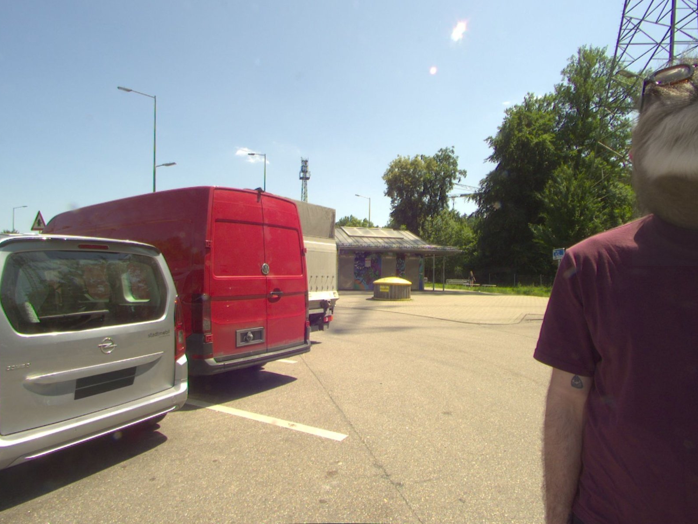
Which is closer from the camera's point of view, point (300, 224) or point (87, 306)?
point (87, 306)

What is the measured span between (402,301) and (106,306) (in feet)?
58.2

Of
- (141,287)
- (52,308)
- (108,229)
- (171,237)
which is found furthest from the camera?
(108,229)

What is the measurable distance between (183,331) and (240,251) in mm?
1581

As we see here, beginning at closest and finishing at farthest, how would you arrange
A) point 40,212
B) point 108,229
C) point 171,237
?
point 171,237
point 108,229
point 40,212

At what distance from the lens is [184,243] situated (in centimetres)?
507

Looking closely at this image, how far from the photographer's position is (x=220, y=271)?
4956 mm

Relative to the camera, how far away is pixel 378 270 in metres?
29.9

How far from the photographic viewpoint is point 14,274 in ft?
9.08

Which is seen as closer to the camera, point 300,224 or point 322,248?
point 300,224

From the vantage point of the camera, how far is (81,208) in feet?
22.6

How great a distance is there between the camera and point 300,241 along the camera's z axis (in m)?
6.18

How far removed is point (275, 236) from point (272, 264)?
0.37 meters

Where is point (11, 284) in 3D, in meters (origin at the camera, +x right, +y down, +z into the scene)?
(-2.26, 0.15, 2.81)

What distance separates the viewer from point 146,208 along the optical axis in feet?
18.4

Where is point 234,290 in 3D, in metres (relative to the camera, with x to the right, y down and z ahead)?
(-1.37, 0.32, 5.07)

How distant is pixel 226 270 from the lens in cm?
501

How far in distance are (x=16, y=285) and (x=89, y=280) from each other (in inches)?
17.5

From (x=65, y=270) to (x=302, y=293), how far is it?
11.0 ft

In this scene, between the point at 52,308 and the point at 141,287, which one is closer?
the point at 52,308

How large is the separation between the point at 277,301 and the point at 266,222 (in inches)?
39.8

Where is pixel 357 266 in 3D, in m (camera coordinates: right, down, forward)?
(0.55, 0.30, 29.48)

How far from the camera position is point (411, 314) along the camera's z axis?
618 inches
